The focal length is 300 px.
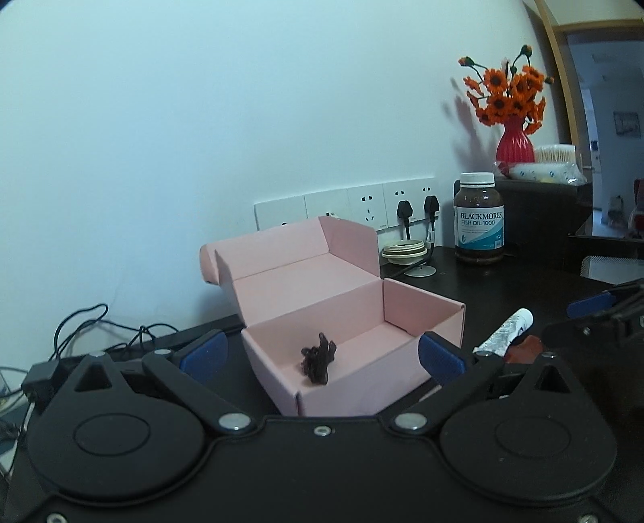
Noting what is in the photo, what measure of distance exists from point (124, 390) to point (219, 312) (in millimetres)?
413

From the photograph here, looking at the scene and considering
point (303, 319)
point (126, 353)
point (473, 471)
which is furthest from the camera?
point (126, 353)

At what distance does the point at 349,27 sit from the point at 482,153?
511mm

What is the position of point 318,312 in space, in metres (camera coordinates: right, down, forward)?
(-0.004, 0.053, 0.311)

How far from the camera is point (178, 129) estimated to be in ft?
1.268

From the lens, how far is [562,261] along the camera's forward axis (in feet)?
1.396

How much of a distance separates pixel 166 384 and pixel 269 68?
0.517 meters

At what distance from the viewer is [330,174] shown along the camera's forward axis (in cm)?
52.1

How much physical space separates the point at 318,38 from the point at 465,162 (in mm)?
484

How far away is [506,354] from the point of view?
235mm

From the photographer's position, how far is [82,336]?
13.77 inches

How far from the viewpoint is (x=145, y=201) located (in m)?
0.381

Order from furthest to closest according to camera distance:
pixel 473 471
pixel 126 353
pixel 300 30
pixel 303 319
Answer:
pixel 300 30, pixel 126 353, pixel 303 319, pixel 473 471

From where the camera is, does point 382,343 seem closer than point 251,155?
Yes

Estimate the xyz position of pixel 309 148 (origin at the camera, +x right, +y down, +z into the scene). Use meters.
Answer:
(-0.021, -0.195, 0.493)

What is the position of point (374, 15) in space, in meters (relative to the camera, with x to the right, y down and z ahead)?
(0.121, -0.562, 0.507)

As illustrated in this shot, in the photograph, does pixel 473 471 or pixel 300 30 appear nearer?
pixel 473 471

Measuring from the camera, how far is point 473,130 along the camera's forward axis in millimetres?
709

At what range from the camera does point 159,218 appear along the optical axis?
395 mm

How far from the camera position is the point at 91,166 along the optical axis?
0.329m

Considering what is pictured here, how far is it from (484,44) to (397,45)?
1.550ft

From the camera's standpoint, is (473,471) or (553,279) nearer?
(473,471)

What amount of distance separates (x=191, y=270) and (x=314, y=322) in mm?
231
